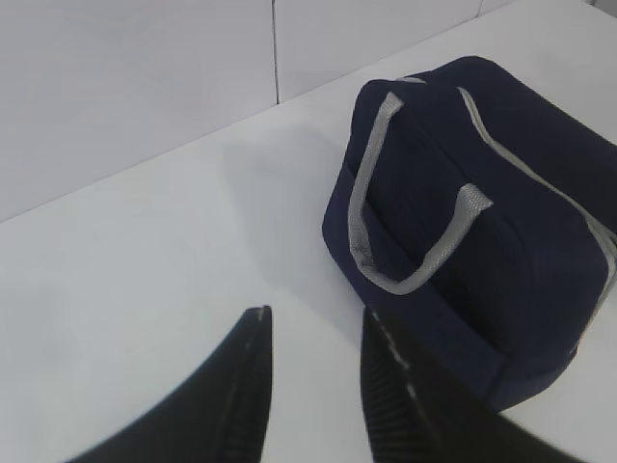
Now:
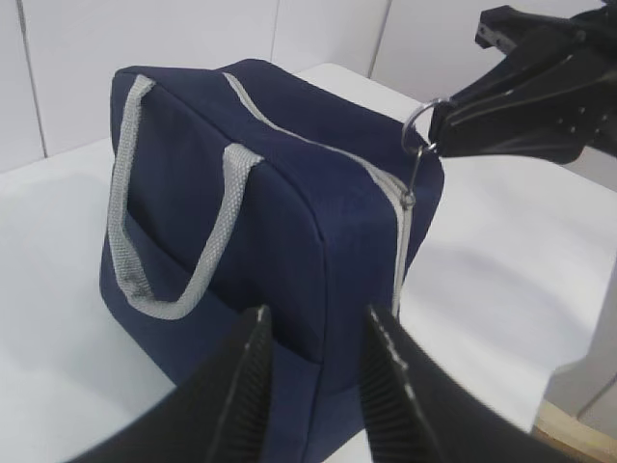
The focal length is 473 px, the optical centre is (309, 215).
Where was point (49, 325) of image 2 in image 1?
[284, 254]
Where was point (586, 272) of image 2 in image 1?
out of view
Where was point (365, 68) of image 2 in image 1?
out of view
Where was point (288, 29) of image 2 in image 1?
out of view
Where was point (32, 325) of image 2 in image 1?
[273, 252]
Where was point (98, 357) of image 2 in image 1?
[318, 285]
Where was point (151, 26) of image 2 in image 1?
out of view
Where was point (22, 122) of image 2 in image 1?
[263, 76]
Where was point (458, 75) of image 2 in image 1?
out of view
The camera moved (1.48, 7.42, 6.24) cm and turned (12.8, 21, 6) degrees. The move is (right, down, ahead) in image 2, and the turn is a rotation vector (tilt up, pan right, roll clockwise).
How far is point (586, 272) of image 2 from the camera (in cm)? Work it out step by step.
Match in image 1: out of view, so can't triangulate
Estimated depth ≈ 62.2 cm
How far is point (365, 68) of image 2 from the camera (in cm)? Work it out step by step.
Match in image 1: out of view, so can't triangulate
Estimated depth ≈ 117.9 cm
